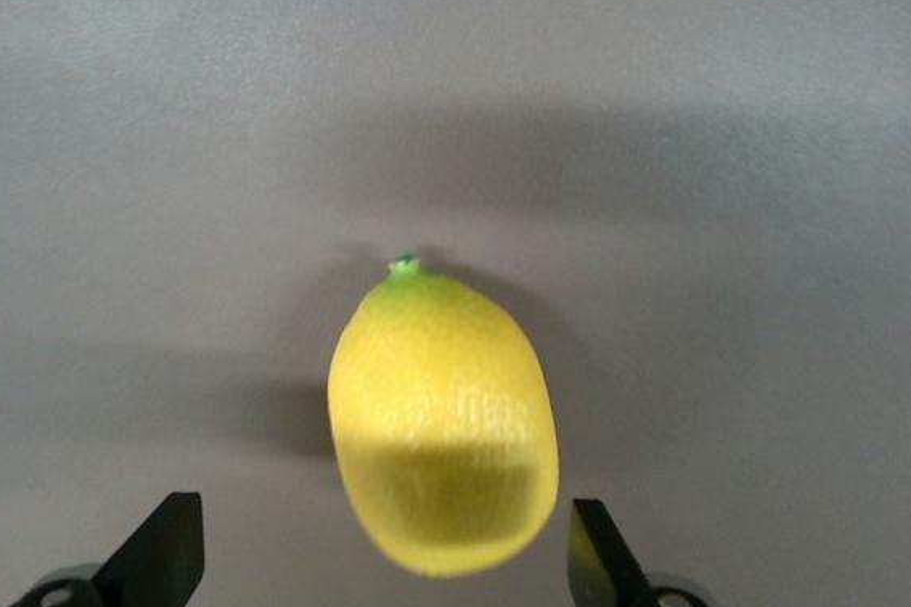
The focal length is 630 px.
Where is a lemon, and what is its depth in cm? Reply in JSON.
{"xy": [444, 437], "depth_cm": 15.3}
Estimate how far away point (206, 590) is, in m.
0.23
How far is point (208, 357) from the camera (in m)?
0.20
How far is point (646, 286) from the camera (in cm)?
20.2
